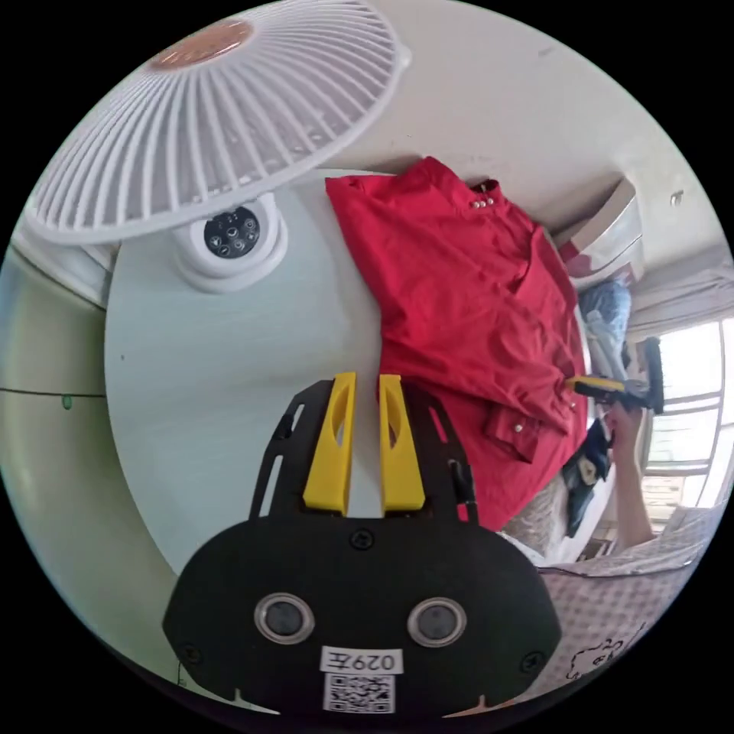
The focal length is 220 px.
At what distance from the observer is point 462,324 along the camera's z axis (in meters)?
0.238

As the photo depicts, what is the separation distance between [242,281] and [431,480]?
0.730 ft

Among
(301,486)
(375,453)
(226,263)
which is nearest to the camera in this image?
(301,486)

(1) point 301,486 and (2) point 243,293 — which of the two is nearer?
(1) point 301,486

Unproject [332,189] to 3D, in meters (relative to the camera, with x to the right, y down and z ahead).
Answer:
(-0.045, -0.221, 0.199)

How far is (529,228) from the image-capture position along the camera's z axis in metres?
0.301

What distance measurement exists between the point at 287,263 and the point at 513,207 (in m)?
0.452

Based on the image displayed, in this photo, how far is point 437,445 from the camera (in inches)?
3.14

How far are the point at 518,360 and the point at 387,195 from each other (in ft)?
0.905

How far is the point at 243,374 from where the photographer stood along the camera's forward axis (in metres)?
0.181

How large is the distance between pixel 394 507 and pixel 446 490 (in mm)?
19

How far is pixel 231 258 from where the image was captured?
15.2cm

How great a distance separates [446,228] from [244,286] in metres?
0.264

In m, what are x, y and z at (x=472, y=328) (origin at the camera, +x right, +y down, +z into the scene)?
(0.124, -0.056, 0.241)

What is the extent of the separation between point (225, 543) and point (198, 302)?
21.7 cm

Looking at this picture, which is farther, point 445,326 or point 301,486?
point 445,326

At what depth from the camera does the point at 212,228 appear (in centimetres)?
12.9

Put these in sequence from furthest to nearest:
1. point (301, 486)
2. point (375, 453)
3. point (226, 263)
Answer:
1. point (375, 453)
2. point (226, 263)
3. point (301, 486)

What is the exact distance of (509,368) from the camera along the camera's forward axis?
0.820ft

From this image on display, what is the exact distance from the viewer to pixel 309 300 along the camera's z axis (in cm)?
20.1

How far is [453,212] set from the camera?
250 millimetres

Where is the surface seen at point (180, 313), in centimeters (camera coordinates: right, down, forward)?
(-19.0, -6.2, 16.0)

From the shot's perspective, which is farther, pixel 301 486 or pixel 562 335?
pixel 562 335
